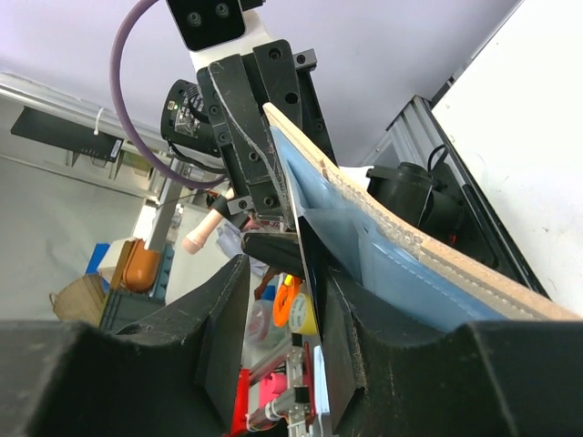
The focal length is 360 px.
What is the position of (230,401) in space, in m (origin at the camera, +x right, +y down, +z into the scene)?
(-0.017, 0.053, 0.102)

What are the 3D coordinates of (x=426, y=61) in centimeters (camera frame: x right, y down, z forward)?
(24.2, -27.5, 62.7)

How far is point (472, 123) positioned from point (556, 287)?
0.907 ft

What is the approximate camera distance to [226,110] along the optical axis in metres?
0.215

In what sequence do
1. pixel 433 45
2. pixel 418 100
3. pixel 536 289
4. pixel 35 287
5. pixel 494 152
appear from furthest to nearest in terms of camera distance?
pixel 35 287 → pixel 418 100 → pixel 433 45 → pixel 494 152 → pixel 536 289

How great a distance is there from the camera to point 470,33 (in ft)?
1.918

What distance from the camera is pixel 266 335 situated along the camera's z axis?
2344 mm

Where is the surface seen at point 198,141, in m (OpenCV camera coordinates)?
(-0.077, -0.064, 0.301)

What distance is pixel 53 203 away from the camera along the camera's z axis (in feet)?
8.365

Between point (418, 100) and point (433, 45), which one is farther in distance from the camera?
point (418, 100)

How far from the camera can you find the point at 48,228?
2454 millimetres

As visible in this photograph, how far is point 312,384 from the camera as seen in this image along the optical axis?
0.686 metres

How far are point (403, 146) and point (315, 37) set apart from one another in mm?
254

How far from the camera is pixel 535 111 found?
0.450 m

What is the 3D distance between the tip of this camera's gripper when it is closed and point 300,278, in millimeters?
666

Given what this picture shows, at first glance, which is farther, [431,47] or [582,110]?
[431,47]

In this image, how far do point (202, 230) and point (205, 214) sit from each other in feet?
7.060

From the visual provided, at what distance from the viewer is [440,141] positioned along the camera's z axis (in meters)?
0.589

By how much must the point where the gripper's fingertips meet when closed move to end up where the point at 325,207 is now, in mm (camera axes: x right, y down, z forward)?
(15, -22, -25)

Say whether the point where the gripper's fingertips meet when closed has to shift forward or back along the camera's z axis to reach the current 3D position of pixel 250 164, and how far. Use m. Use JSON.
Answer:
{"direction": "forward", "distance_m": 0.077}

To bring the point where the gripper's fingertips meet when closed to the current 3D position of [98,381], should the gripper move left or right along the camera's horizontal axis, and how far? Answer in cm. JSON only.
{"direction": "left", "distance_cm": 1.7}

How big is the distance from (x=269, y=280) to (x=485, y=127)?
7.434ft

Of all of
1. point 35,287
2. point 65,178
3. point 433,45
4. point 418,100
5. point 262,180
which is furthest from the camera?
point 65,178

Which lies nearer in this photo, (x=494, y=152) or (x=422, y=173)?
(x=422, y=173)

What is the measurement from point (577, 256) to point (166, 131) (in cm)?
41.5

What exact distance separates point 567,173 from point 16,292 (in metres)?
2.738

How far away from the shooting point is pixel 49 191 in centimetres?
257.7
